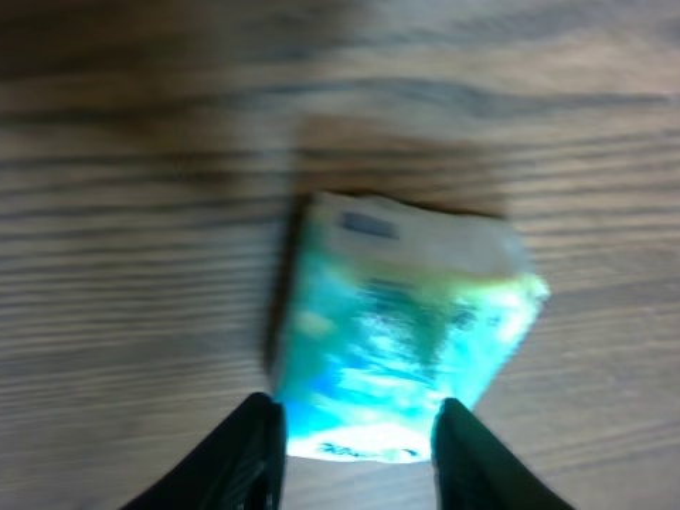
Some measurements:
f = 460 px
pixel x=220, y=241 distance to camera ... 0.111m
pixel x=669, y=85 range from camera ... 0.093m
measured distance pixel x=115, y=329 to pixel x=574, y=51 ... 0.129m
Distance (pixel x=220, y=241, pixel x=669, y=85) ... 0.105m
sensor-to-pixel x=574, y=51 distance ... 0.088m
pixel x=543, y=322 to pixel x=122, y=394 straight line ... 0.134m
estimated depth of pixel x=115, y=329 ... 0.128m
